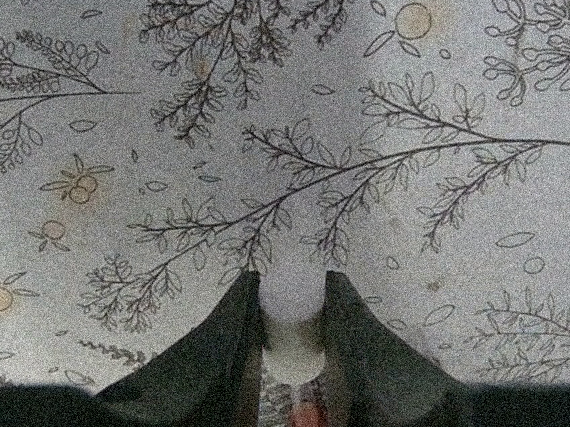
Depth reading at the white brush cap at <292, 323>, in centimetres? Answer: about 12.5 cm
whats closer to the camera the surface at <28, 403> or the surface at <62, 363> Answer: the surface at <28, 403>
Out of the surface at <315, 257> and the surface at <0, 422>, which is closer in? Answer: the surface at <0, 422>
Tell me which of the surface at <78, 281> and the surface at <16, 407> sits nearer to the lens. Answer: the surface at <16, 407>
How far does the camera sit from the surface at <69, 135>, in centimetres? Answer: about 14.7 cm
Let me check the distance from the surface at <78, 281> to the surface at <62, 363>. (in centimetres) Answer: about 2.8 cm
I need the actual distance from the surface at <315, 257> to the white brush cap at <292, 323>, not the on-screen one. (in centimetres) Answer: about 4.2 cm
